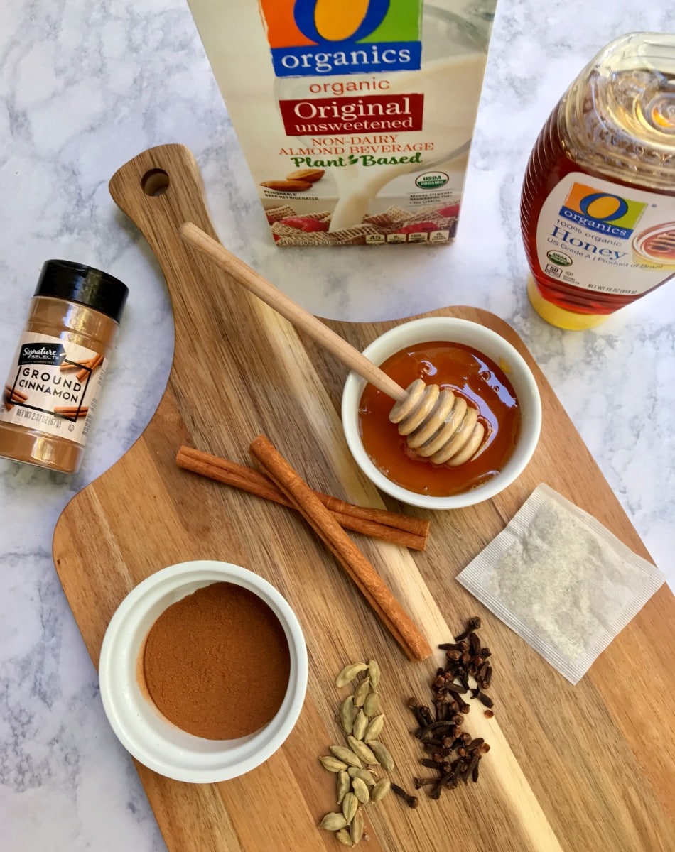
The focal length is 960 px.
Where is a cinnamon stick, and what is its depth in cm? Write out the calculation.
Location: (336, 506)
Edge pixels: (175, 456), (426, 538)
Size in pixels = sqrt((426 - 175)^2 + (538 - 456)^2) = 264 px
Actual size: about 10.7 cm
Distance from the camera = focal length * actual size / size in pixels = 960 * 10.7 / 264 = 38.9 cm
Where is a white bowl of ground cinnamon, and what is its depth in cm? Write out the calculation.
Location: (203, 670)
Edge pixels: (189, 781), (217, 561)
Size in pixels = sqrt((217 - 189)^2 + (781 - 561)^2) = 222 px
Actual size: about 8.5 cm
Distance from the camera = focal length * actual size / size in pixels = 960 * 8.5 / 222 = 36.8 cm
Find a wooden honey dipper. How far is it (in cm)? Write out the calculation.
Location: (411, 405)
Edge pixels: (182, 226), (475, 451)
Size in pixels = sqrt((475 - 182)^2 + (451 - 226)^2) = 369 px
Actual size: about 14.3 cm
Distance from the camera = focal length * actual size / size in pixels = 960 * 14.3 / 369 = 37.2 cm
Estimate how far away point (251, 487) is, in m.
0.393
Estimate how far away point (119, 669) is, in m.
0.360
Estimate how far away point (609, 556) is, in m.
0.383
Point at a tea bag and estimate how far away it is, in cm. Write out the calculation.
Location: (560, 581)
Edge pixels: (496, 537), (624, 625)
Size in pixels = sqrt((624 - 496)^2 + (625 - 537)^2) = 155 px
Actual size: about 6.2 cm
Distance from the camera = focal length * actual size / size in pixels = 960 * 6.2 / 155 = 38.4 cm
